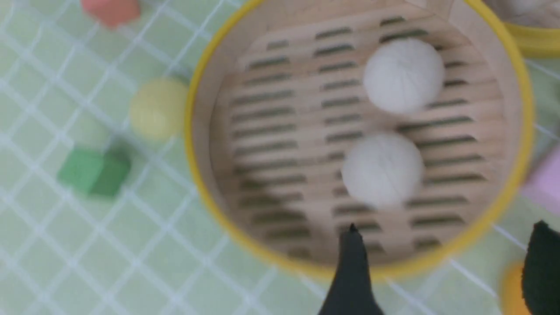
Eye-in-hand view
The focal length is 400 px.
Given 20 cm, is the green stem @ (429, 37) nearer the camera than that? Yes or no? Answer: This image doesn't seem to have a green stem in it.
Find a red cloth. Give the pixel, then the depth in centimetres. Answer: The camera can't see the red cloth from here.
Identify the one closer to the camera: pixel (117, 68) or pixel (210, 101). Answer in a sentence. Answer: Comparing pixel (117, 68) and pixel (210, 101), the smaller distance from the camera belongs to pixel (210, 101).
